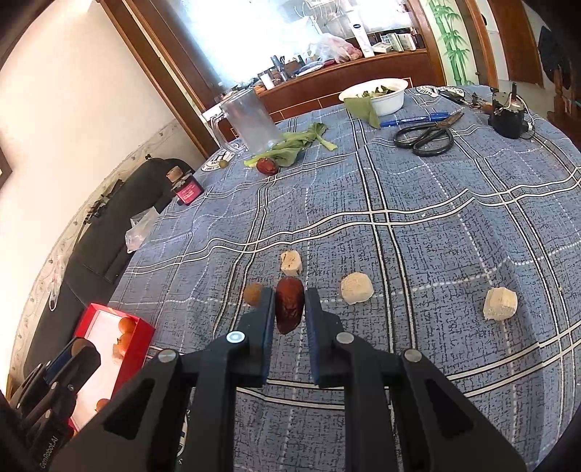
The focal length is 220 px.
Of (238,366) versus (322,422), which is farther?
(322,422)

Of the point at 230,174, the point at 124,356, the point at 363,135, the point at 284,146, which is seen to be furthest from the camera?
the point at 230,174

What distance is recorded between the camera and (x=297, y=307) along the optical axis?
0.12 metres

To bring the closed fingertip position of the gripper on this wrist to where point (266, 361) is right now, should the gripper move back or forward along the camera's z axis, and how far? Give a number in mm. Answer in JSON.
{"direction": "back", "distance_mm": 56}

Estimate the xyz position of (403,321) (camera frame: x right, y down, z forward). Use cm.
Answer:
(8.2, 5.8, 13.5)

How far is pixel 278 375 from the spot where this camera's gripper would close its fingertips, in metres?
0.07

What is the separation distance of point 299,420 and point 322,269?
12.9 cm

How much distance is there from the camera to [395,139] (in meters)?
0.28

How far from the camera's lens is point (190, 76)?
97.6 cm

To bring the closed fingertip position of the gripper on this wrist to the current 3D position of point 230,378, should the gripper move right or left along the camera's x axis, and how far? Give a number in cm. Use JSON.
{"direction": "left", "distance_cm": 2.0}

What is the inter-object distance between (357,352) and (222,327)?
16.2 centimetres

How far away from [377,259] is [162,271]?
326 millimetres

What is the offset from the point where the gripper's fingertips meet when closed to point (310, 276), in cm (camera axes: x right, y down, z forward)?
(1.9, -0.3, 7.0)

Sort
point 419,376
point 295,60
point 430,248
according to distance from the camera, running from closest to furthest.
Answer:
1. point 419,376
2. point 430,248
3. point 295,60

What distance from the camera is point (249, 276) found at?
23.2cm

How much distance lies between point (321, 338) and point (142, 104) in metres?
1.84

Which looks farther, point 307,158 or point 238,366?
point 307,158

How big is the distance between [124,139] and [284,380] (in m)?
1.67

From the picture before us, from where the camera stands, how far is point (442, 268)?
14.4 cm

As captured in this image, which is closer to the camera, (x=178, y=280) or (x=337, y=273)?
(x=337, y=273)

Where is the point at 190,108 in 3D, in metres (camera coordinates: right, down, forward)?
(-0.675, -0.910, 1.248)

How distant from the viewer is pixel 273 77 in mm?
851

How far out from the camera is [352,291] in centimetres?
15.9

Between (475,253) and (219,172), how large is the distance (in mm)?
536

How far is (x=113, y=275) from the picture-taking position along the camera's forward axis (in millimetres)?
889

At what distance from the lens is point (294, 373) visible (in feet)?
0.47

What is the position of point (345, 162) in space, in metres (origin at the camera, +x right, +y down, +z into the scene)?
(0.079, -0.106, 0.287)
